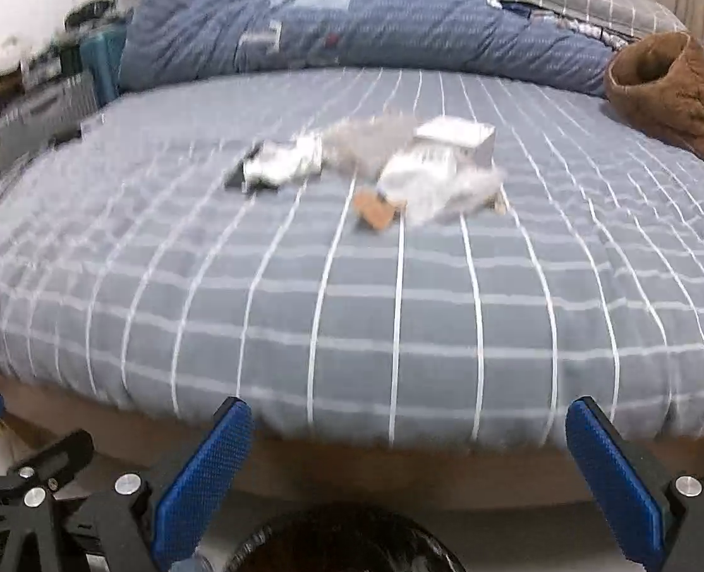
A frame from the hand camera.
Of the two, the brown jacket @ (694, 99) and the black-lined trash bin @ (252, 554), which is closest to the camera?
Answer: the black-lined trash bin
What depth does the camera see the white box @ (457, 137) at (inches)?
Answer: 14 in
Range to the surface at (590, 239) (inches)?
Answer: 11 in
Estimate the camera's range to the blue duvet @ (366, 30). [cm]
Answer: 83 cm
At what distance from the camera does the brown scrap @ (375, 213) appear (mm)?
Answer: 296 mm
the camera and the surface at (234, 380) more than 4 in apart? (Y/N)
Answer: Y
